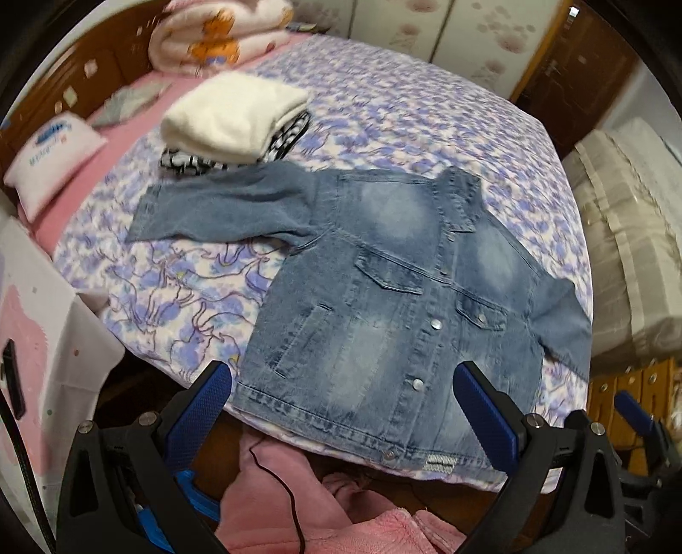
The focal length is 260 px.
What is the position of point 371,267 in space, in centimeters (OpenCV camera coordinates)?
(5.8, -3.8, 47.2)

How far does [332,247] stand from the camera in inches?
18.54

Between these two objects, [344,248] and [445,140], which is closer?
[344,248]

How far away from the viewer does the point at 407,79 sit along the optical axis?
93.4 centimetres

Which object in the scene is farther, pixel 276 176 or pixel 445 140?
pixel 445 140

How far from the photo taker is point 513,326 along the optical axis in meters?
0.462

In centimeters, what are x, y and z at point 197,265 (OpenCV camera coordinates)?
(-26.2, -4.3, 43.1)

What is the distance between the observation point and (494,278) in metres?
0.506

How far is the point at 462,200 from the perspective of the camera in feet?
1.844

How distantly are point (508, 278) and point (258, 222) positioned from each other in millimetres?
551

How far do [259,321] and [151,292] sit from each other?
225mm

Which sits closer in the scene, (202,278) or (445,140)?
(202,278)

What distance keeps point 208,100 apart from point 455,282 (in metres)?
0.678

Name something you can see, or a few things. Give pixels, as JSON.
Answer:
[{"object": "folded quilt", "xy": [222, 33]}]

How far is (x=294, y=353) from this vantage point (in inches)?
15.50

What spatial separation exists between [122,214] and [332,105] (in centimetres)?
70.2

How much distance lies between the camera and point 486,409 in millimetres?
84

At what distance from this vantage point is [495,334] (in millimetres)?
452
